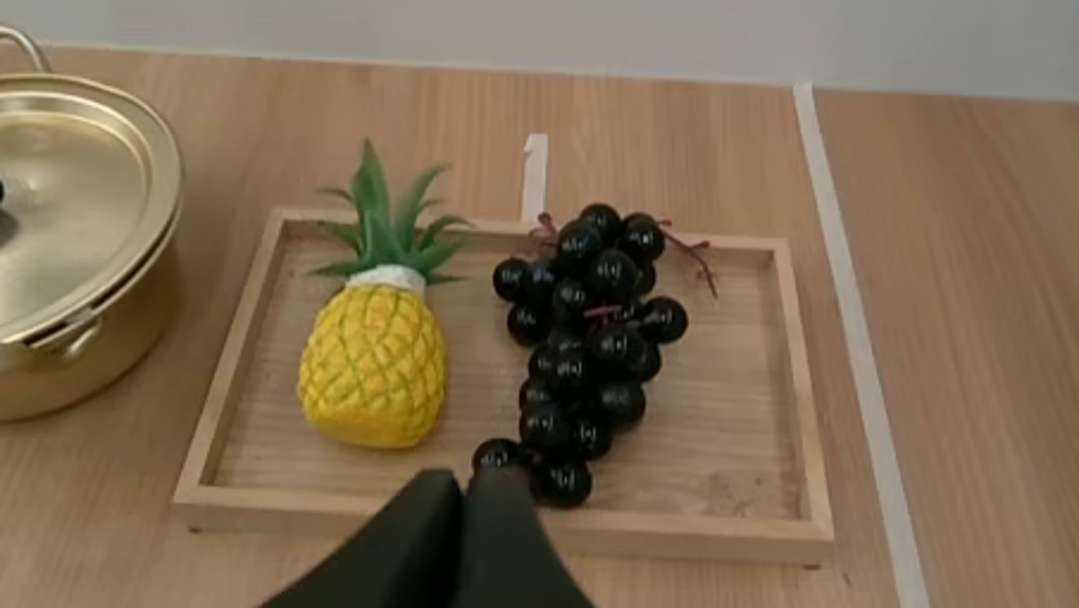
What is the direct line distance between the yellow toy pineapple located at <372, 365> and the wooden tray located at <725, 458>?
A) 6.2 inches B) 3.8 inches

A

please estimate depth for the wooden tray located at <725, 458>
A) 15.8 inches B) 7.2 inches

A

